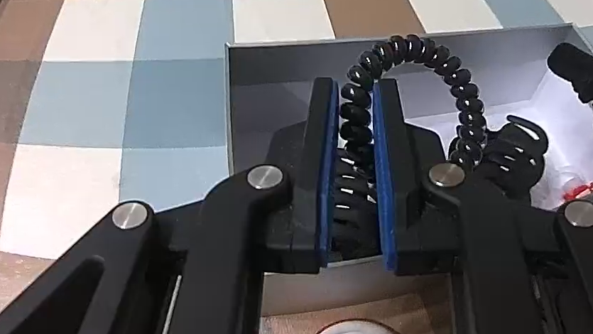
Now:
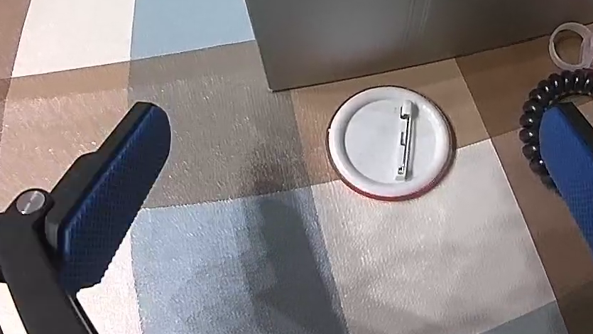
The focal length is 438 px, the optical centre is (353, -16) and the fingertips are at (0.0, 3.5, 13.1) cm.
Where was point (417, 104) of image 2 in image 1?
out of view
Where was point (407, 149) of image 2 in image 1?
out of view
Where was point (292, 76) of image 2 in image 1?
[274, 308]
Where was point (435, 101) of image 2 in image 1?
out of view
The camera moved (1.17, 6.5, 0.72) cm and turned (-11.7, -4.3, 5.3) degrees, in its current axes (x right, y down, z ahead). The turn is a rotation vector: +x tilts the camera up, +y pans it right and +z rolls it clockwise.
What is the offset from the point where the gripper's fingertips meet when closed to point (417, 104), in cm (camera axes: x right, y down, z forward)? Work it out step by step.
In image 1: out of view, so can't triangulate
Depth ≈ 14.7 cm
Right of the camera = (x − centre x) × depth ÷ focal length = (417 − 353) × 14.7 ÷ 438 = 2.1 cm
Down from the camera = (y − centre y) × depth ÷ focal length = (104 − (-16)) × 14.7 ÷ 438 = 4.0 cm
Offset = (right, down, depth) − fingertips = (2.1, 4.0, 14.7) − (0.0, 3.5, 13.1) = (2.1, 0.5, 1.6) cm
Between the fingers? maybe
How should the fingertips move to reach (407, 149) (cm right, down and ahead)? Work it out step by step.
In image 1: out of view, so can't triangulate
Depth ≈ 13.6 cm
Right of the camera ≈ 1.8 cm
Down from the camera ≈ 5.4 cm
Offset = (right, down, depth) − fingertips = (1.8, 5.4, 13.6) − (0.0, 3.5, 13.1) = (1.8, 1.9, 0.5) cm
Between the fingers? no
